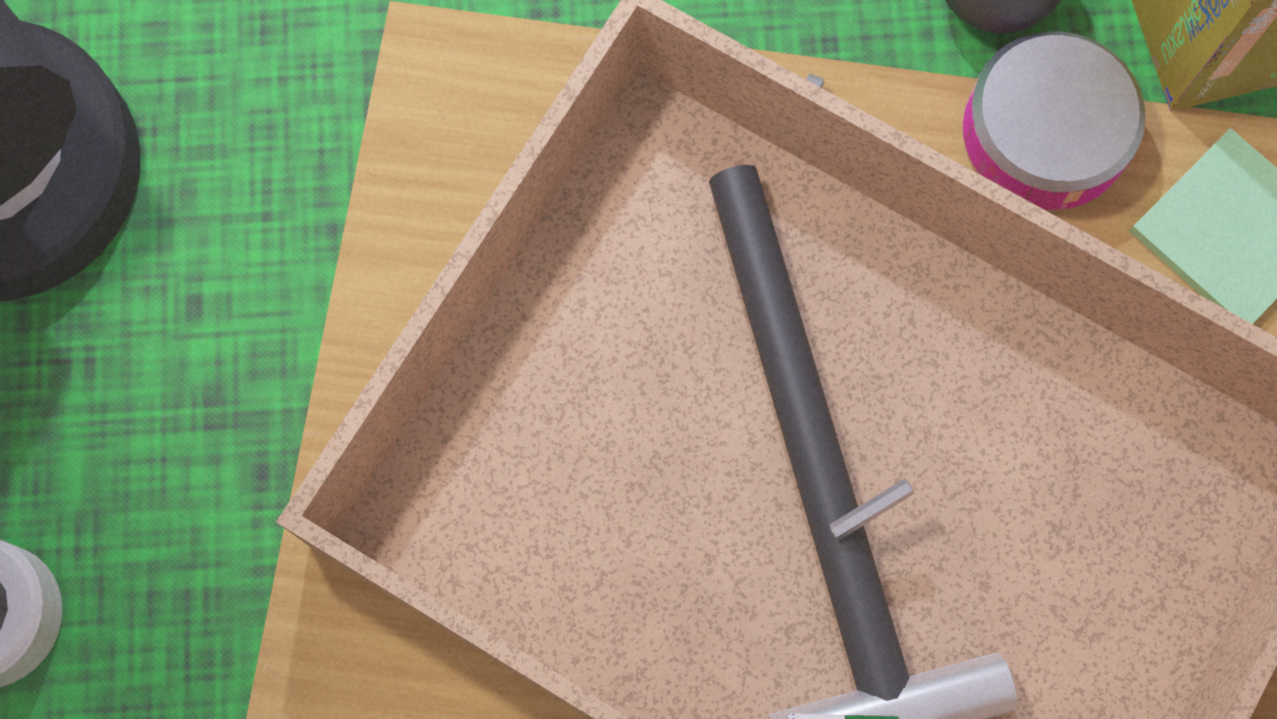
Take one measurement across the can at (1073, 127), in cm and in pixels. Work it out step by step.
Actual span ≈ 8.4 cm
Opposite edges: (979, 75), (1131, 159)
Span in the image = √((1131 - 979)² + (159 - 75)²) = 174 px
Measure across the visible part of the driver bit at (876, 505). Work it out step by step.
Actual span ≈ 4.2 cm
Opposite edges: (833, 533), (910, 485)
Span in the image = √((910 - 833)² + (533 - 485)²) = 91 px
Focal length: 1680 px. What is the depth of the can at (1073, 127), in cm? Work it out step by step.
Depth = focal length · actual span / span in the image = 1680 · 8.4 / 174 = 81.1 cm
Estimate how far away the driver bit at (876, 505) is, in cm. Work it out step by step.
Depth = focal length · actual span / span in the image = 1680 · 4.2 / 91 = 77.5 cm
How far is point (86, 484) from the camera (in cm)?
81.4
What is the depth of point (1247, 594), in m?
0.787
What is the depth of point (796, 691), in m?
0.784
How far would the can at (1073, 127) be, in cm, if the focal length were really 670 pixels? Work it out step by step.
Depth = focal length · actual span / span in the image = 670 · 8.4 / 174 = 32.3 cm
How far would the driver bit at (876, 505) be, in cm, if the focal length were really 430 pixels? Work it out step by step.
Depth = focal length · actual span / span in the image = 430 · 4.2 / 91 = 19.8 cm
